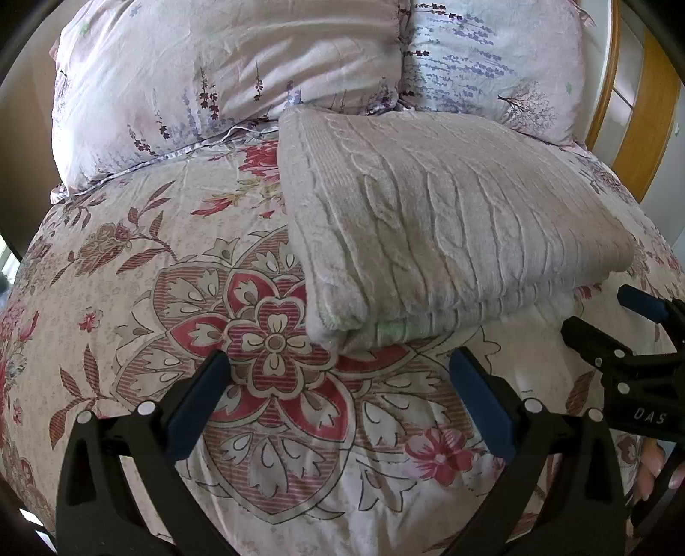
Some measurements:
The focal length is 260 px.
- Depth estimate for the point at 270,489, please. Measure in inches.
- That's 2.7 in.
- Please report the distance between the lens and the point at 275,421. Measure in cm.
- Maybe 8.7 cm.
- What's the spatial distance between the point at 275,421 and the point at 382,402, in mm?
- Roughly 41 mm.
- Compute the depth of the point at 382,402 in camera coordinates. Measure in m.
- Roughly 0.091 m.
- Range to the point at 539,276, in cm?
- Looks like 9.5 cm.
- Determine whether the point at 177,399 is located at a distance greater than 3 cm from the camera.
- yes
